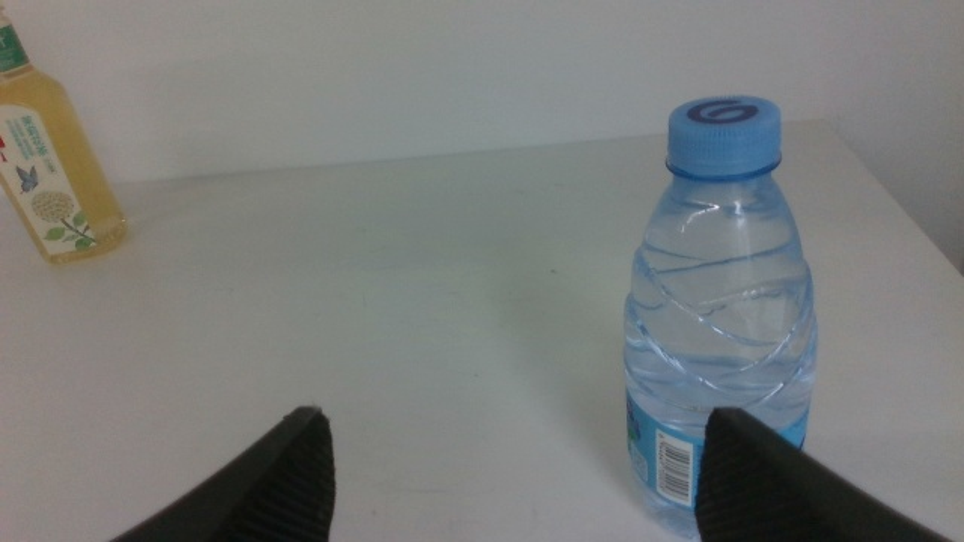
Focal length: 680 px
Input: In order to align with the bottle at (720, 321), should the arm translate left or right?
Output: right
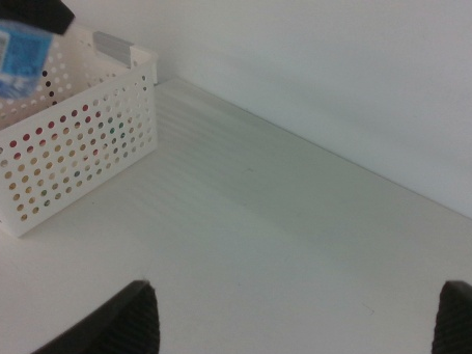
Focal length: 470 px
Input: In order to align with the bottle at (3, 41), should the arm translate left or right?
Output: left
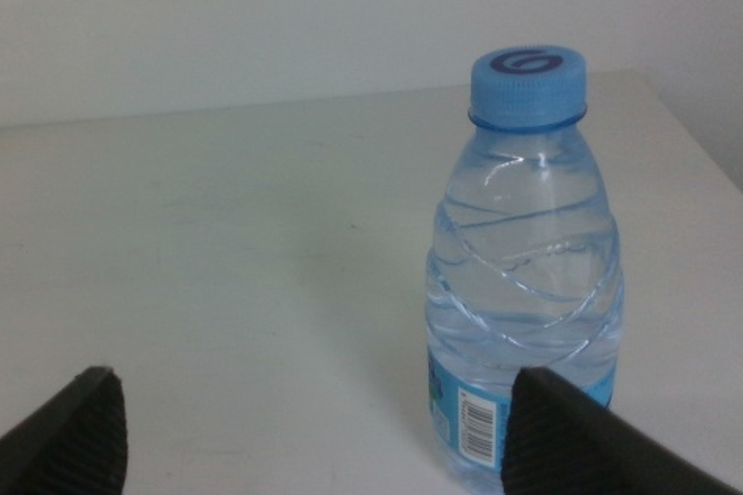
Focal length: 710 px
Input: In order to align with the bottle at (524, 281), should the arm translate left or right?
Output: right
